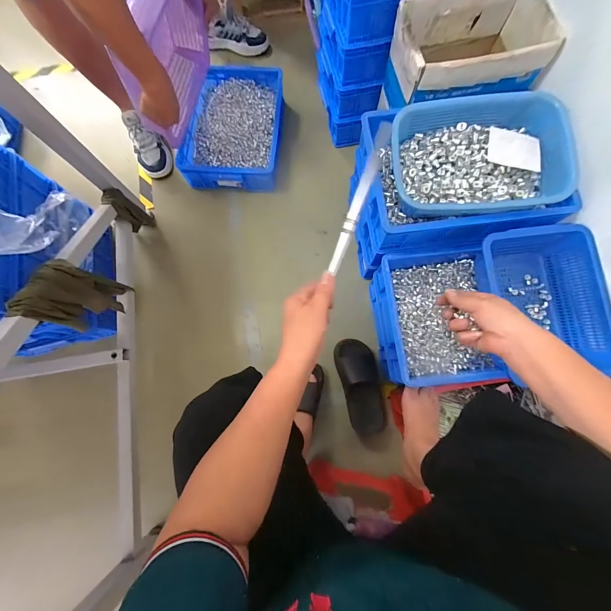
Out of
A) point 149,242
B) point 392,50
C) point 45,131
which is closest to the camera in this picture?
point 45,131

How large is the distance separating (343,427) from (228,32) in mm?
1456

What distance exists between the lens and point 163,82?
0.629 m

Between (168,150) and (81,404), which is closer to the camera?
(168,150)

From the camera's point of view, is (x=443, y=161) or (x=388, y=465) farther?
(x=388, y=465)

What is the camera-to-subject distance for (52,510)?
0.983 m

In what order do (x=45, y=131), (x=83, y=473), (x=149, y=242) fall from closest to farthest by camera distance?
(x=45, y=131) → (x=149, y=242) → (x=83, y=473)

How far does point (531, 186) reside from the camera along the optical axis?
0.612 m

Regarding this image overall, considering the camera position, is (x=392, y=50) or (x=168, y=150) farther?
(x=168, y=150)

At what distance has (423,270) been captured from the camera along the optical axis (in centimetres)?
70.4

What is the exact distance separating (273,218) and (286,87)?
587 mm

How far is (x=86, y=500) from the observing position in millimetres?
1045

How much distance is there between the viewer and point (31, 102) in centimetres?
55.0

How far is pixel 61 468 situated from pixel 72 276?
90.7 centimetres

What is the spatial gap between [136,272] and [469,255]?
3.049ft

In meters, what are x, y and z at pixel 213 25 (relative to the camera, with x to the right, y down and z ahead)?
(-0.348, -1.056, 1.047)

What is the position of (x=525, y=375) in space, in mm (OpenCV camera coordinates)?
(280, 89, 353)

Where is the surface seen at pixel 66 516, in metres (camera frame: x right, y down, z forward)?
(-0.865, 0.764, 1.003)

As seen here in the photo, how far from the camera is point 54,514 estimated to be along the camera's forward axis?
0.987 meters

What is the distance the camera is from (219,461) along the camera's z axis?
29.2 cm

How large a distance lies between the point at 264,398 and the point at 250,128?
0.921m

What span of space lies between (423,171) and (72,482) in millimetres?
1534

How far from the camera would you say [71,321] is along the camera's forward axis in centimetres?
55.4
